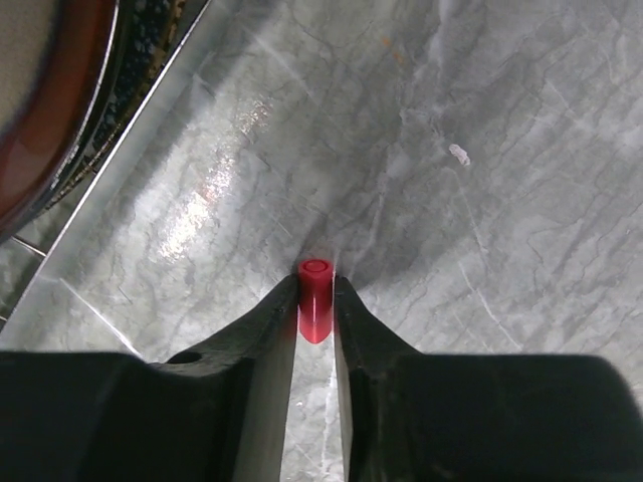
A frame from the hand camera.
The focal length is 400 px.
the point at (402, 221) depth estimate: 0.137 m
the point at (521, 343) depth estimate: 0.158 m
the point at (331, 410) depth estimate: 0.181 m
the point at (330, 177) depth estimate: 0.131 m
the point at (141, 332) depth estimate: 0.167 m
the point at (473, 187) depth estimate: 0.130 m
